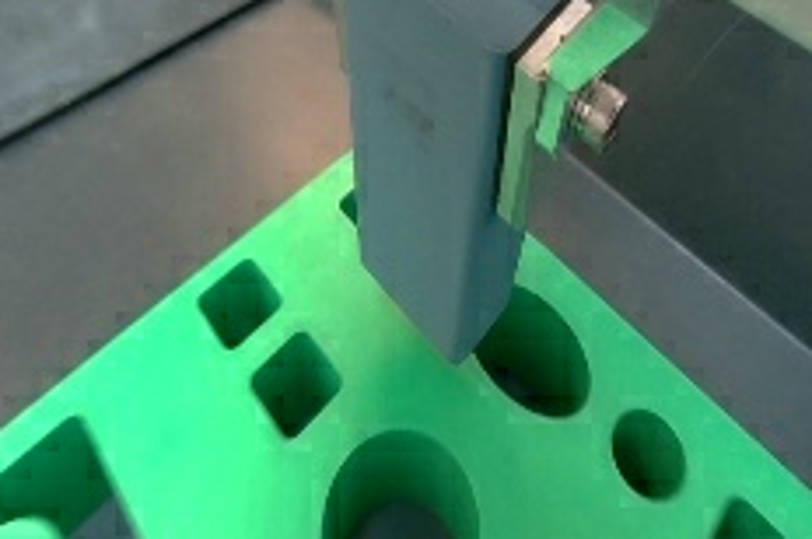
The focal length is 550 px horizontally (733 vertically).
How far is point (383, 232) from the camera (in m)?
0.171
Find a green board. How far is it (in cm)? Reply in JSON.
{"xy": [603, 512], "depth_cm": 18.4}
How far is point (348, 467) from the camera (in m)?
0.195
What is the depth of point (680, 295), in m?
0.294
